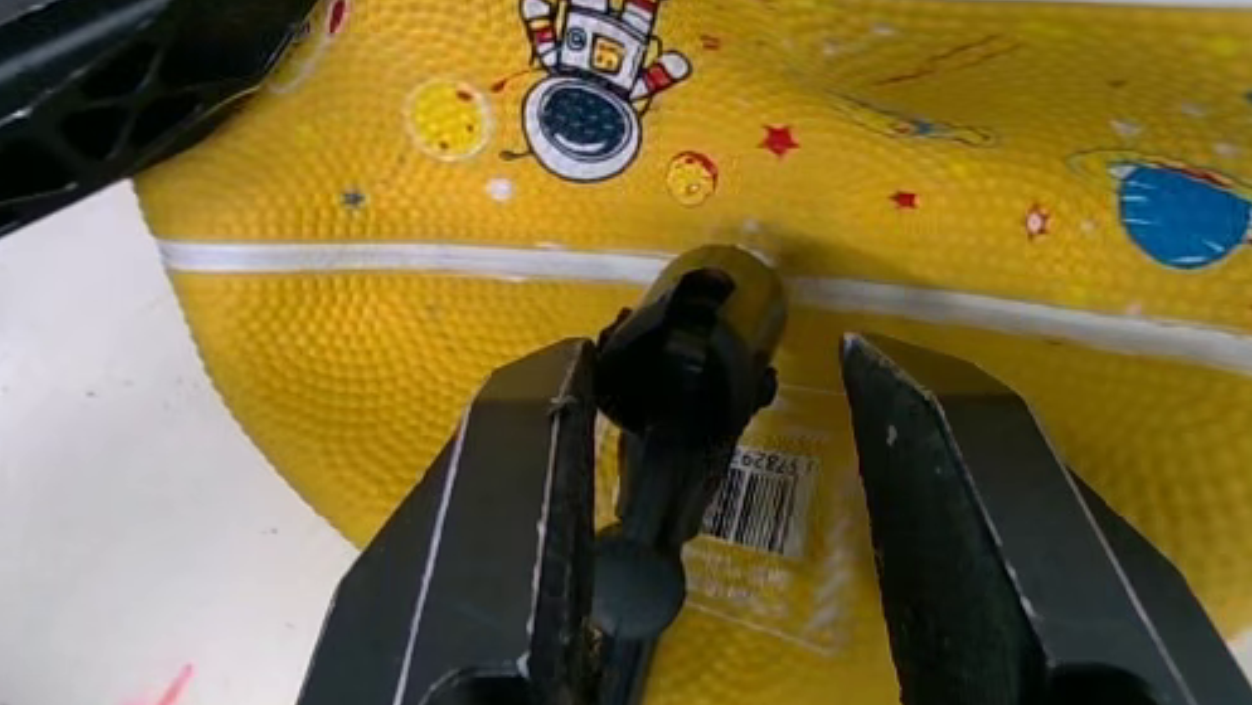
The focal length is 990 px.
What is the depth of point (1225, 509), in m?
0.097
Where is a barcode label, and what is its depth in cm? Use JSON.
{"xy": [759, 509], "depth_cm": 12.7}
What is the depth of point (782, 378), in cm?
13.0
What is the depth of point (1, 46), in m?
0.112
